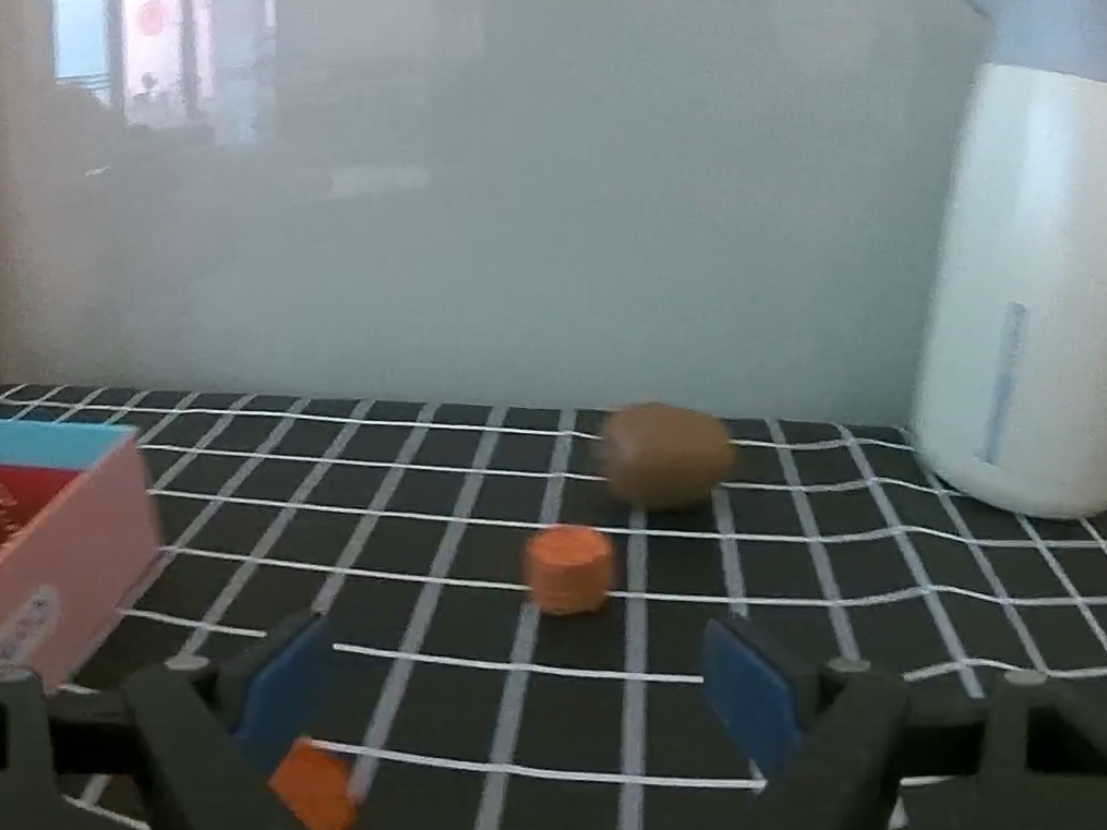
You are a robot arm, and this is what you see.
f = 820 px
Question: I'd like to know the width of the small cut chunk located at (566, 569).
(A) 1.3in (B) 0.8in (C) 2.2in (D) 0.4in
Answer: (A) 1.3in

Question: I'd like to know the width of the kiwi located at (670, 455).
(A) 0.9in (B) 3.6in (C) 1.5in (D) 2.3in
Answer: (D) 2.3in

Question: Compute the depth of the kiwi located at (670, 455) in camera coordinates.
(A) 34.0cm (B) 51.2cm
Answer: (A) 34.0cm

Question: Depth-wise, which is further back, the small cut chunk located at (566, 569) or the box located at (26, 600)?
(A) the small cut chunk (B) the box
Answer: (A) the small cut chunk

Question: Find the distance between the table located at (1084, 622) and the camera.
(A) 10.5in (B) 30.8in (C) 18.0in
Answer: (A) 10.5in

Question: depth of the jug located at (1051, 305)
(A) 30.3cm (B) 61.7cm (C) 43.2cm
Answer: (A) 30.3cm

